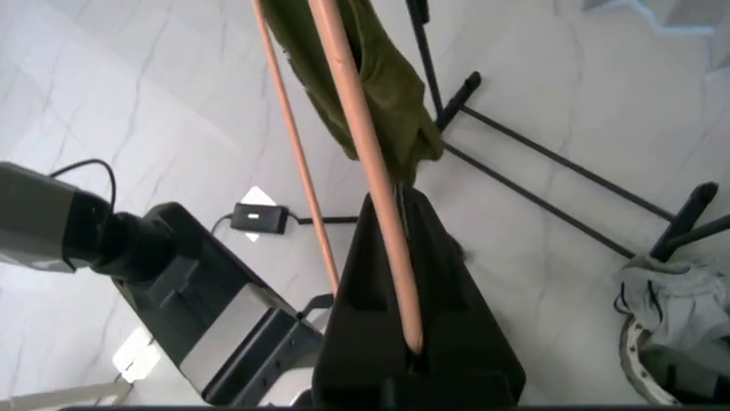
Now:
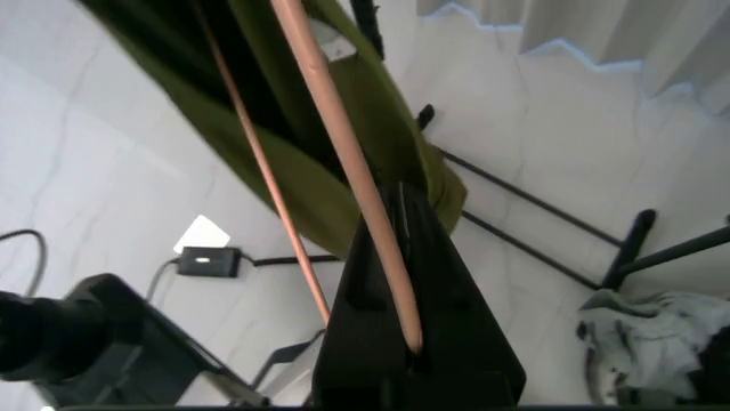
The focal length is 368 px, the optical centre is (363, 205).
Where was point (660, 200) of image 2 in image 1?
[720, 173]
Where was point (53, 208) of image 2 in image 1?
[127, 167]
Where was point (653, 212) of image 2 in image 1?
[713, 186]
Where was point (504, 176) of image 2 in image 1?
[550, 145]
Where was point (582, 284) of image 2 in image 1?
[624, 257]
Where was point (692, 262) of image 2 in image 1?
out of view
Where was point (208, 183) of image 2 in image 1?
[260, 147]
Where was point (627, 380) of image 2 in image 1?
[653, 337]
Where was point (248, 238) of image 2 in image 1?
[294, 199]
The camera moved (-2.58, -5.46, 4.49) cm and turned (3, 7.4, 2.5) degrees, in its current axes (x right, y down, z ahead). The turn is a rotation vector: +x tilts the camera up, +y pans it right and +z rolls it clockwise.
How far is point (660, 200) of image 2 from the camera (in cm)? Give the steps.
Same point in image 1: (720, 173)
Lens distortion: too large to triangulate
Depth ≈ 103.0 cm
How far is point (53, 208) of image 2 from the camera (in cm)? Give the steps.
Same point in image 1: (127, 167)
Lens distortion: too large to triangulate
Depth ≈ 154.1 cm
